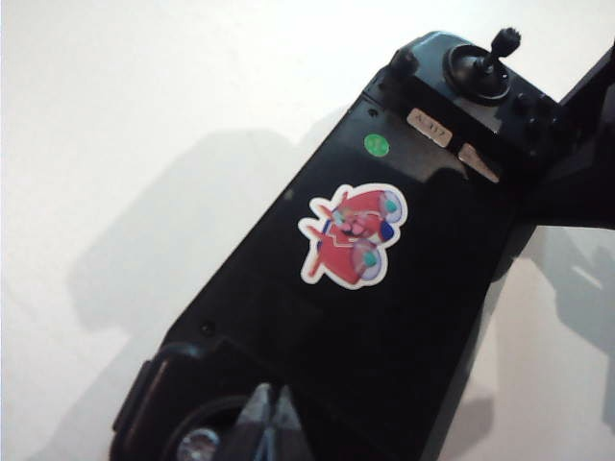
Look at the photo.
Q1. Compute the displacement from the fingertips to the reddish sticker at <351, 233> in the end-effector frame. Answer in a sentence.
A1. From the current fingertip position, the reddish sticker at <351, 233> is reached by moving 0.8 in right, 0.2 in up and 2.8 in forward.

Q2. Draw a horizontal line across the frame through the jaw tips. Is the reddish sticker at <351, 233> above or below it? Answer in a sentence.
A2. In the frame, the reddish sticker at <351, 233> is above the jaw tips.

